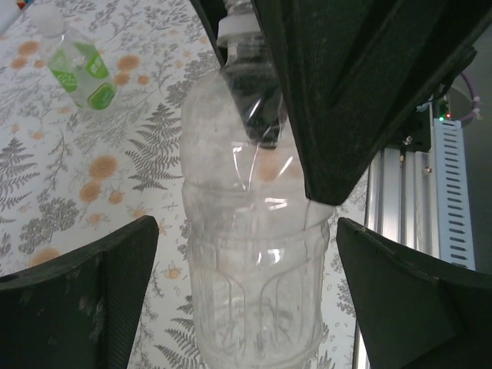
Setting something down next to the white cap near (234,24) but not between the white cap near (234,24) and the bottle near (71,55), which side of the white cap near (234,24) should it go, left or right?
Right
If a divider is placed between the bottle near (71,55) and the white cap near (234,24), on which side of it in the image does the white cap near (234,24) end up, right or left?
Right
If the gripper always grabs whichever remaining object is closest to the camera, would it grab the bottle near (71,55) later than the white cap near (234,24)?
Yes
